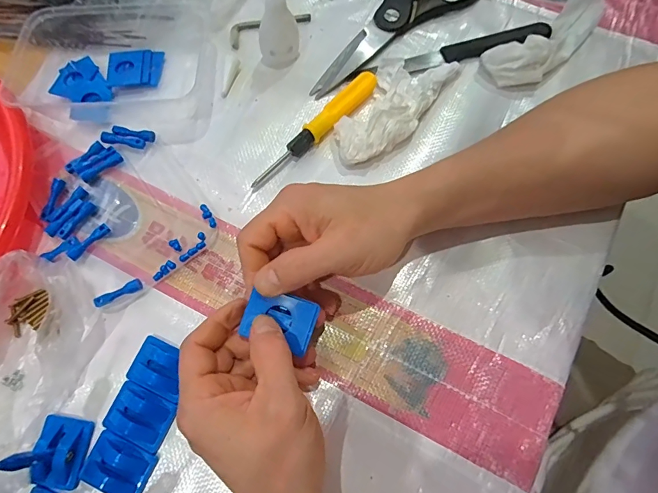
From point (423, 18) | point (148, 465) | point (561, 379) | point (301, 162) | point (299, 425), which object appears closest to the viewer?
point (299, 425)

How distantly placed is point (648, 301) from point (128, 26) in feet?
5.458

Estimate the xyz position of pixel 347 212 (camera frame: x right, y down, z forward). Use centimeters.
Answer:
(1.0, -2.0, 24.0)

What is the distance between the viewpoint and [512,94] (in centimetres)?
37.2

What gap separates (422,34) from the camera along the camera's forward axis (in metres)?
0.392

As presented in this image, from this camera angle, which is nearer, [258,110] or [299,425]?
[299,425]

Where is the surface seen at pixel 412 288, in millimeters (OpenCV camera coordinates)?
(61, 32, 305)

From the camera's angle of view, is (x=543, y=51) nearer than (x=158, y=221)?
No

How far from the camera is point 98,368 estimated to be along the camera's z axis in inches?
10.84

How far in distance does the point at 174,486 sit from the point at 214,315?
0.124 m

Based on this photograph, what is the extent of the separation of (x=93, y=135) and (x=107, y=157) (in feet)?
0.111

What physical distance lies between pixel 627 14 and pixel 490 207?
0.929 feet

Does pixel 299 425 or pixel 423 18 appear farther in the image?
pixel 423 18

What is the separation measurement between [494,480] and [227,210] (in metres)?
0.270

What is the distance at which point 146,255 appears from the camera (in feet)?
0.999

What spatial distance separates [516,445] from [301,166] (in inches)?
10.20

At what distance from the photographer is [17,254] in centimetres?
27.3

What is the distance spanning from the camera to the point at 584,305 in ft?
1.019

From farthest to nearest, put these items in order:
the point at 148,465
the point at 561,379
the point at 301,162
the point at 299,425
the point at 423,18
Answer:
the point at 423,18
the point at 301,162
the point at 561,379
the point at 148,465
the point at 299,425

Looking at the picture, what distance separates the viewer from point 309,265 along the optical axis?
0.759 feet

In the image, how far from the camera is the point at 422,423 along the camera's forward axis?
27.4 cm

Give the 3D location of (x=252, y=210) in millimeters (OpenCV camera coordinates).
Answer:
(-65, -30, 326)

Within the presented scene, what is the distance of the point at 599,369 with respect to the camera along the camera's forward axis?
19.97 inches
